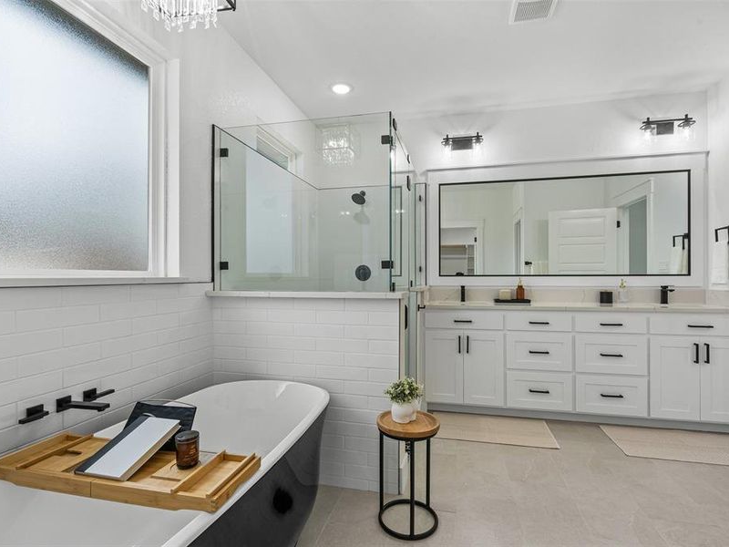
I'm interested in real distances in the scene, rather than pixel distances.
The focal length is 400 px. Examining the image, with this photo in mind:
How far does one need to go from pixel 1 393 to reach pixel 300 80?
2794 mm

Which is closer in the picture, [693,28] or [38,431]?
[38,431]

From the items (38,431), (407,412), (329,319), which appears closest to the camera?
(38,431)

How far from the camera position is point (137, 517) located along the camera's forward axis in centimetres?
141

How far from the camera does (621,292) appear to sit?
3483 mm

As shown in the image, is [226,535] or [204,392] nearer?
[226,535]

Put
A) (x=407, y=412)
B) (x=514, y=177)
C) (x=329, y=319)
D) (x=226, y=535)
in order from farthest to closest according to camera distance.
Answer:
1. (x=514, y=177)
2. (x=329, y=319)
3. (x=407, y=412)
4. (x=226, y=535)

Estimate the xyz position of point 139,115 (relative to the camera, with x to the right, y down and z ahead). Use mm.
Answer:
(-1146, -808, 2042)

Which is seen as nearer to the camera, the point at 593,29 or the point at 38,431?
the point at 38,431

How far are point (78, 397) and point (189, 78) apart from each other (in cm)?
171

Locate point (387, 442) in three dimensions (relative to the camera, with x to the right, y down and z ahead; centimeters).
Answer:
(13, 92, 216)

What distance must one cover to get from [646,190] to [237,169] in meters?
3.45

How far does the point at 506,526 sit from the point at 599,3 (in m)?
2.92

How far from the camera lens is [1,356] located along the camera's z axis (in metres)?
1.35

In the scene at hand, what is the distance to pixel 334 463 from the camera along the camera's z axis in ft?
7.32

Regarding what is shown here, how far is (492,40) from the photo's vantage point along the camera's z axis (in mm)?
2673

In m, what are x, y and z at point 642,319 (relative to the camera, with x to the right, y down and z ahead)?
(2.16, 0.36, 3.04)

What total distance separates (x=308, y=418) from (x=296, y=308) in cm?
75

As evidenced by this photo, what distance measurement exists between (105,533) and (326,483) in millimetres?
1163

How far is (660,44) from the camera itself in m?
2.70

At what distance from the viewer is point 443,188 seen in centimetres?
395

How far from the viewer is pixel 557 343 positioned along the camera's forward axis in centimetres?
320

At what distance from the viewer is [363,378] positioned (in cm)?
218
